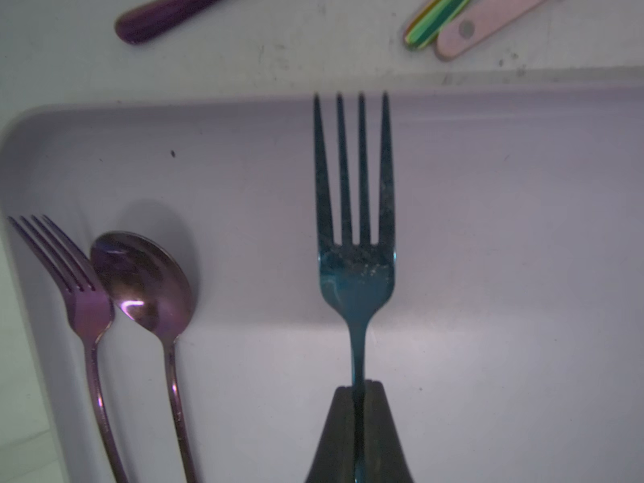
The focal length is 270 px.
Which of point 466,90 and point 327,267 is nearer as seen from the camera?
point 327,267

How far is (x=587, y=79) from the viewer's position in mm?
105

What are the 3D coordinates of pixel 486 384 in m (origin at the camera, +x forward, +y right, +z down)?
(0.132, 0.084, 0.068)

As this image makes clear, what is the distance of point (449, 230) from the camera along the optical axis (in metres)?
0.12

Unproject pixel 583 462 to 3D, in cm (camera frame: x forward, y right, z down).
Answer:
(13.6, 14.1, 11.2)

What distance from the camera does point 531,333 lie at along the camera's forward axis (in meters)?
0.12

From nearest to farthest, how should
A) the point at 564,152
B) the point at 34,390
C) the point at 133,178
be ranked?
the point at 564,152 < the point at 133,178 < the point at 34,390

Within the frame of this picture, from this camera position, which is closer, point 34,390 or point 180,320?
point 180,320

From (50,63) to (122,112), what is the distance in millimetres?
34

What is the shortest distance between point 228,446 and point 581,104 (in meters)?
0.23

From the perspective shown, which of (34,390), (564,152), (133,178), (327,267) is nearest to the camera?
(327,267)

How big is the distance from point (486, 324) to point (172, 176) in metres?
0.16

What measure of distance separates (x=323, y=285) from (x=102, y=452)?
174 mm

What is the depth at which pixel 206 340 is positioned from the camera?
14.0 cm

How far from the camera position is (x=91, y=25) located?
4.73 inches

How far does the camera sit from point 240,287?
0.13 meters

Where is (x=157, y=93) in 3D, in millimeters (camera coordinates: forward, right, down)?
(122, -71, -60)

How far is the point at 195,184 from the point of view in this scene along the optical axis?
127 mm

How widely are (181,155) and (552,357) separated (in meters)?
0.20

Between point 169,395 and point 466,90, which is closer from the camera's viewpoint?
point 466,90

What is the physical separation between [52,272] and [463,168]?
19.2 centimetres

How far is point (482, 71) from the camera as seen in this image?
0.11 meters

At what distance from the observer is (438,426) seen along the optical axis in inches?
5.47
